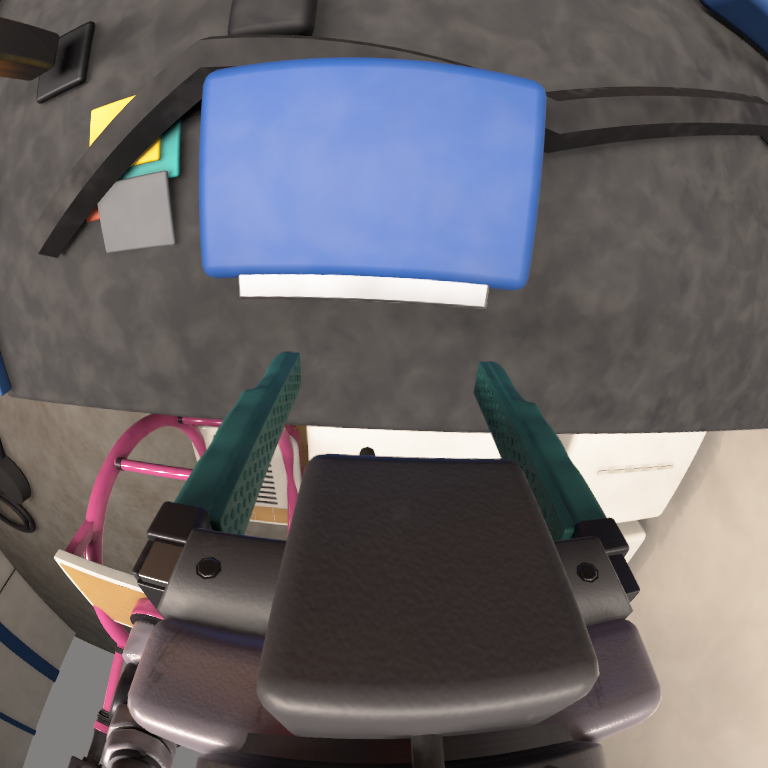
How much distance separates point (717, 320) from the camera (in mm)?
357

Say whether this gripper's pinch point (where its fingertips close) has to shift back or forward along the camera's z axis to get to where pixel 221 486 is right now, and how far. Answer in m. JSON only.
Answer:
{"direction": "back", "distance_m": 0.084}

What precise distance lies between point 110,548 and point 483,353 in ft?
9.926

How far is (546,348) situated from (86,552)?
0.961m

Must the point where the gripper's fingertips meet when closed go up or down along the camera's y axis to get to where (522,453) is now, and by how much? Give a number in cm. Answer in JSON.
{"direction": "down", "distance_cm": 2.7}

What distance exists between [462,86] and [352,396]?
1.043 feet

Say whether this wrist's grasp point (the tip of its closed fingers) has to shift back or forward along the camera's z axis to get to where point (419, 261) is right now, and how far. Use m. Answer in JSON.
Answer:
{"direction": "forward", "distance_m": 0.066}

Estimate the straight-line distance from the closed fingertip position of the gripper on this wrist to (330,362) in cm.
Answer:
22.9

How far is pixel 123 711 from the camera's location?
29.1 centimetres

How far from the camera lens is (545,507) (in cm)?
8.9

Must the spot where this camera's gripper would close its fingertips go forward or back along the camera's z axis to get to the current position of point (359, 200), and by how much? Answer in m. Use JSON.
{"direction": "forward", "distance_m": 0.048}

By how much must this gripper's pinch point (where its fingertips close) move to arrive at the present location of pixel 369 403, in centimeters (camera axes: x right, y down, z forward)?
(-1.9, 2.7, 24.3)

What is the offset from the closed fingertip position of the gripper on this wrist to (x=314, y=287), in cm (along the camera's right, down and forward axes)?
(-5.0, -6.1, 7.8)

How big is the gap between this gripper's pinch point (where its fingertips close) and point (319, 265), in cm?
11.0

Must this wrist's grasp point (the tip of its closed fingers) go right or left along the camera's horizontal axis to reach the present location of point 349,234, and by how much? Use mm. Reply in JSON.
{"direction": "left", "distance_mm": 25}

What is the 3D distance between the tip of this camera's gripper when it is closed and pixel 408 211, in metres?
0.118

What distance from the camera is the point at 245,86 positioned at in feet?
0.576

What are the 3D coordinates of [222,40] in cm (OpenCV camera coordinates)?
(-13.3, -28.3, 19.0)

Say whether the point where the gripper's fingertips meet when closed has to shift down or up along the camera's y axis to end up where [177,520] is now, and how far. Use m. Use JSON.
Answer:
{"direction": "down", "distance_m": 0.035}

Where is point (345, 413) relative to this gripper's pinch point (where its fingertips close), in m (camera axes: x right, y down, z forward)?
(-0.046, 0.039, 0.250)
